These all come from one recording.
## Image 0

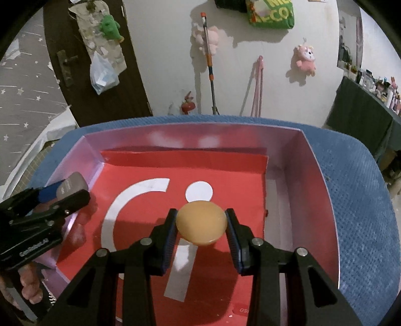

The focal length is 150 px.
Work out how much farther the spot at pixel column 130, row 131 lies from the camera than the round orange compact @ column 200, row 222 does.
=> roughly 0.075 m
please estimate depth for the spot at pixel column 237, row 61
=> roughly 0.925 m
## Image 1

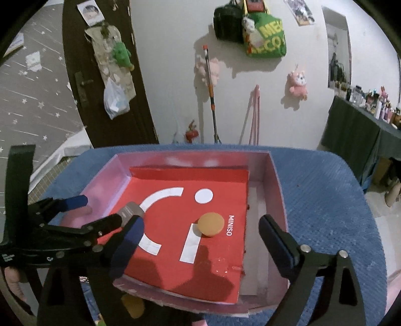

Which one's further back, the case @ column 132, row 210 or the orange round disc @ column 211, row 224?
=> the case
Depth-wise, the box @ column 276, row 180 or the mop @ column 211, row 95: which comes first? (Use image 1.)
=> the box
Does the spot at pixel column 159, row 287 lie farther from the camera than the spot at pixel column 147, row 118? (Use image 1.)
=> nope
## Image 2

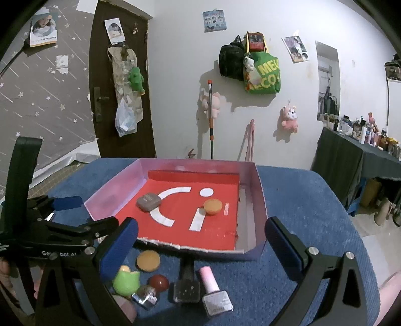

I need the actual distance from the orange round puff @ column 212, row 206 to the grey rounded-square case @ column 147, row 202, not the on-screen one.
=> roughly 0.139 m
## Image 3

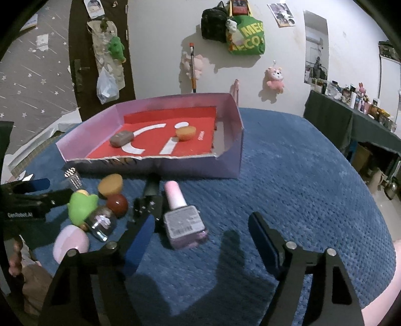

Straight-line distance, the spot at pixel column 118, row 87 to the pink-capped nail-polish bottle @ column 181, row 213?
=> roughly 1.444 m
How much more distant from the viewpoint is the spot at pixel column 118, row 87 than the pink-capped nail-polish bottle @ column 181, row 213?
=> roughly 0.944 m
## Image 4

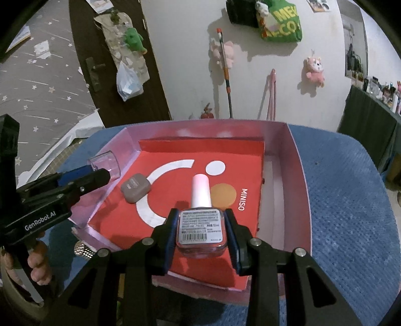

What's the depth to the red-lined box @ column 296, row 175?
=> roughly 0.146 m
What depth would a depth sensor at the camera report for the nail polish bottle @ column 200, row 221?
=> roughly 0.104 m
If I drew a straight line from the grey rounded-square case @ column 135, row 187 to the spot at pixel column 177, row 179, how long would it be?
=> roughly 0.070 m
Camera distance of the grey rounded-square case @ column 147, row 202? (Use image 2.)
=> roughly 0.317 m
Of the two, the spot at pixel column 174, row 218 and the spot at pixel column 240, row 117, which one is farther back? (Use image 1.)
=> the spot at pixel column 240, row 117
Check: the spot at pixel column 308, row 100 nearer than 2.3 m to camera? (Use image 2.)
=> yep
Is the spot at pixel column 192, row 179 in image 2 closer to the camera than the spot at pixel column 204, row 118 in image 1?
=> yep
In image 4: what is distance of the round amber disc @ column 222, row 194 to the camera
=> roughly 0.191 m
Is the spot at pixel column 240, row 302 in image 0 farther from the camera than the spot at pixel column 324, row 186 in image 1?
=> nope
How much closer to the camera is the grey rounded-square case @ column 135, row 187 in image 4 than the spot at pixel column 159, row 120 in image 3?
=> 0.138 m
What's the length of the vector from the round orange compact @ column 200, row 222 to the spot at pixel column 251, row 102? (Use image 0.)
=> roughly 1.336 m
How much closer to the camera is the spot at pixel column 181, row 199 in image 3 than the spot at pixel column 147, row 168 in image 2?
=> 0.268 m
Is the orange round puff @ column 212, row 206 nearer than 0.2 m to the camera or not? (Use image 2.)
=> nope
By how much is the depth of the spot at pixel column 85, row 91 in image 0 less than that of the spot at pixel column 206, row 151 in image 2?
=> 0.956 m
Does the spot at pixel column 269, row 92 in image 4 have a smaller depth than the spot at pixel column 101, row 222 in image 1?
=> nope
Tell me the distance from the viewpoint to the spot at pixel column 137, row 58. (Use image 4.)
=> roughly 0.895 m
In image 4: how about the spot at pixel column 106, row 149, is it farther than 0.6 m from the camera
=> nope
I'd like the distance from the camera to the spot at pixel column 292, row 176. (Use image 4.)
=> roughly 0.160 m
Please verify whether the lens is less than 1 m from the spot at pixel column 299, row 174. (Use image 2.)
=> yep
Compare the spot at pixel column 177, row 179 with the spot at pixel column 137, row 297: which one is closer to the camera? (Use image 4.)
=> the spot at pixel column 137, row 297
